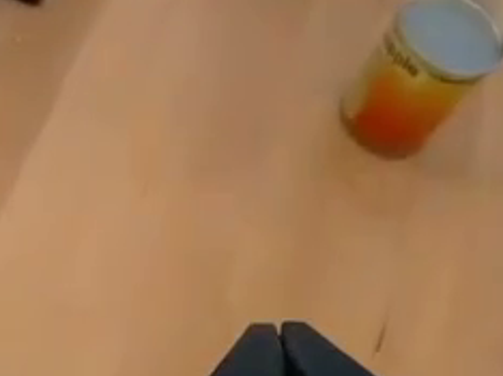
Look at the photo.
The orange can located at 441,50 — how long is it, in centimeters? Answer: 11.0
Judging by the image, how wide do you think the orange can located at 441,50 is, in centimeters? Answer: 5.8
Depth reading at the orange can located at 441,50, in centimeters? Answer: 39.5
